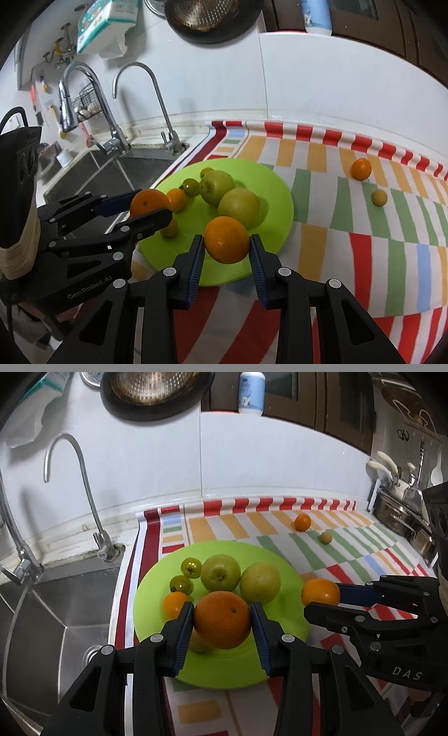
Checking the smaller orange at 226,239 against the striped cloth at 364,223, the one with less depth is the smaller orange.
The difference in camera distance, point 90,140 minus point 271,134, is 14 inches.
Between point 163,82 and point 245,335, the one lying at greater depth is point 163,82.
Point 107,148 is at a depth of 18 inches.
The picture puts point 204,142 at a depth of 16 inches.
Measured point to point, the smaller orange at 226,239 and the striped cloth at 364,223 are 8 inches apart.
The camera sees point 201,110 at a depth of 17 inches.
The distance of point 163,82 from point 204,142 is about 9 inches.
